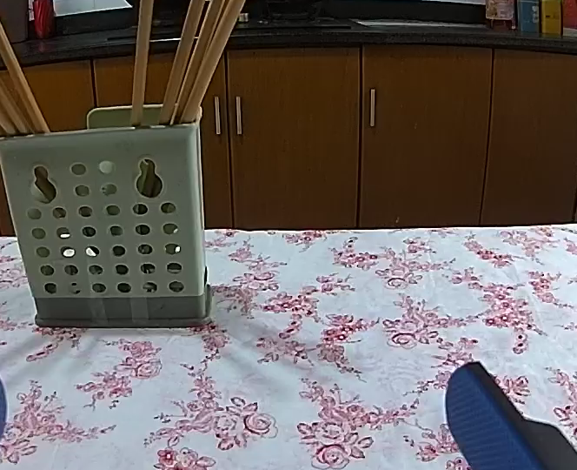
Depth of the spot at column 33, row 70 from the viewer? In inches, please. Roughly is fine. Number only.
53
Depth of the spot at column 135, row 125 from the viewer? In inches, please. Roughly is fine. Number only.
12
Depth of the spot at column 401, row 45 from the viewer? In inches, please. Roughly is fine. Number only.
56
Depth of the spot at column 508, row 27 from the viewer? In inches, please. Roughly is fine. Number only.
71
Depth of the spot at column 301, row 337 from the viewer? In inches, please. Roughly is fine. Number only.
14
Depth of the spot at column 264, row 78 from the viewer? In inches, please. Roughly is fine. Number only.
56
